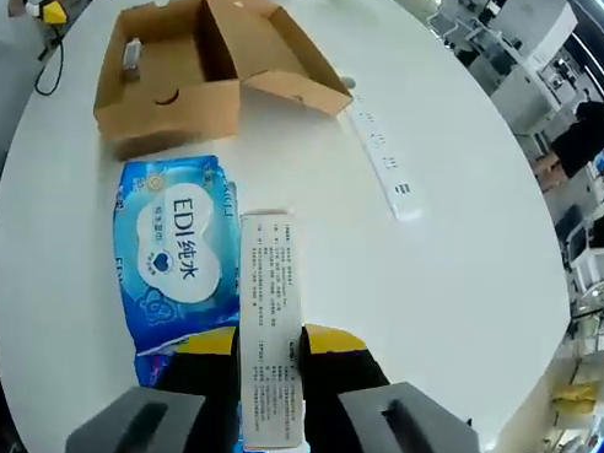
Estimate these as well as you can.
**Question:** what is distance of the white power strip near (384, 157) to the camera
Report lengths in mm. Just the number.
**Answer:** 346

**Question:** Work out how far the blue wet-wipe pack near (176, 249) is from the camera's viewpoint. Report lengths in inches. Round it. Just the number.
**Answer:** 8

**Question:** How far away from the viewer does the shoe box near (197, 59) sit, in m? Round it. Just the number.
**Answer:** 0.33

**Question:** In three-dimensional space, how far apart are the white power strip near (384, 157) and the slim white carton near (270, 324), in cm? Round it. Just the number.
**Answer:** 31

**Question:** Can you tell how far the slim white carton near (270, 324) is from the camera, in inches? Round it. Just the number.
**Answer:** 4

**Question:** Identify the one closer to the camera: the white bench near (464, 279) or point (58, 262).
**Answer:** point (58, 262)

